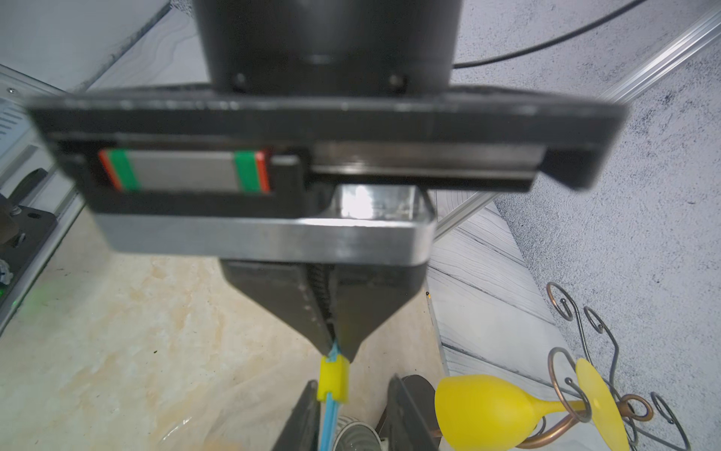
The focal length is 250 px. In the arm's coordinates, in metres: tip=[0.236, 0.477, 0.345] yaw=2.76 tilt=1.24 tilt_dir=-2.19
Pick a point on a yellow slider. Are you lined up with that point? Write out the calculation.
Yellow slider: pixel (332, 378)
Going straight down, the gripper lands at: (201, 440)
Offset right in the picture ≈ -0.010 m, ignoring height (the point only appears right of the landing spot because of the viewpoint)
Offset up in the picture ≈ 0.000 m
Picture right, in the arm's axes = (cos(yaw), sin(yaw)) = (cos(2.76), sin(2.76)) = (-0.928, 0.372)
Picture up, in the arm's axes = (-sin(yaw), cos(yaw)) = (-0.372, -0.928)
Move = offset right × picture right + offset up × picture up = -0.010 × (-0.928, 0.372) + 0.000 × (-0.372, -0.928) = (0.009, -0.004) m
Target = tip + move = (0.236, 0.477) + (0.009, -0.004) = (0.245, 0.473) m
Length of the move = √(0.009² + (-0.004)²) = 0.010 m
Lined up (within 0.02 m)? 0.010 < 0.02, so yes
